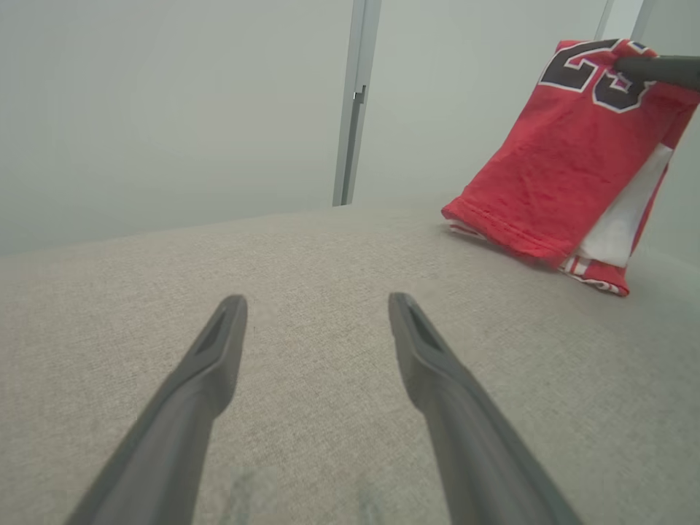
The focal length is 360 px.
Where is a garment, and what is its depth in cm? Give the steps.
Position in the image: (555, 199)
Opposite edges: (532, 259), (617, 39)
Apparent size = √((617 - 532)² + (259 - 39)²) = 236 px
Real size ≈ 20.0 cm
Distance = focal length · real size / apparent size = 360 · 20.0 / 236 = 30.5 cm
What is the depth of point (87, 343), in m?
0.193
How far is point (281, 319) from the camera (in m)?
0.225
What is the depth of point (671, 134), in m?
0.290
